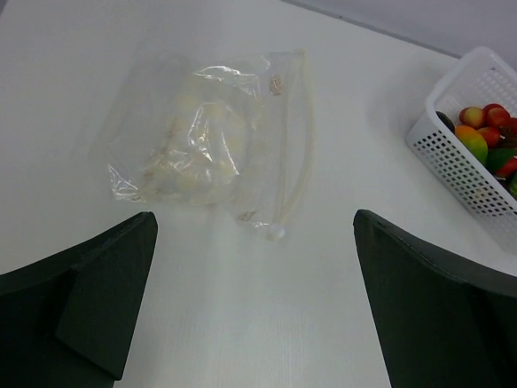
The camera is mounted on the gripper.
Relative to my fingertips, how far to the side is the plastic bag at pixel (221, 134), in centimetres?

Around 4.9 centimetres left.

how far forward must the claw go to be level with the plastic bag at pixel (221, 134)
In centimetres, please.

29.5 centimetres in the pointing direction.

